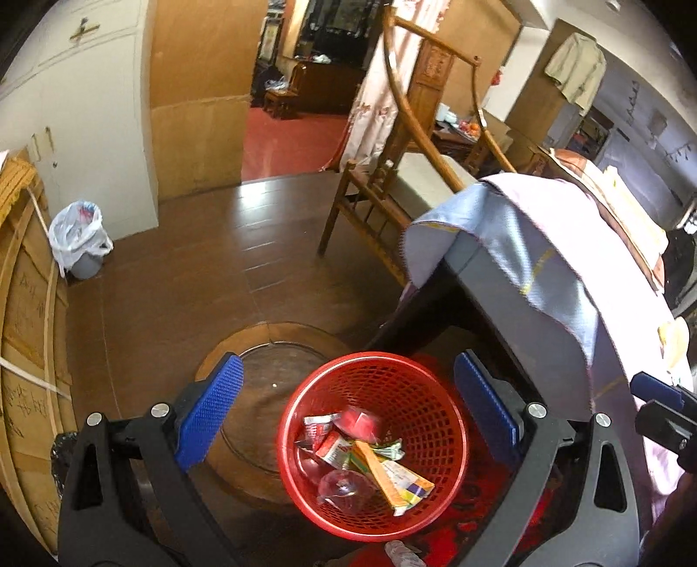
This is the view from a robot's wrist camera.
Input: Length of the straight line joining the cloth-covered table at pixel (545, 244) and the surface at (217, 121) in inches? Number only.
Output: 56.9
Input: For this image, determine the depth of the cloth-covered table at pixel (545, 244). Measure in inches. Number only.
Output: 7.2
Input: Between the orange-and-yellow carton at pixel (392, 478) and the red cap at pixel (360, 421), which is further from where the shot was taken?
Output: red cap
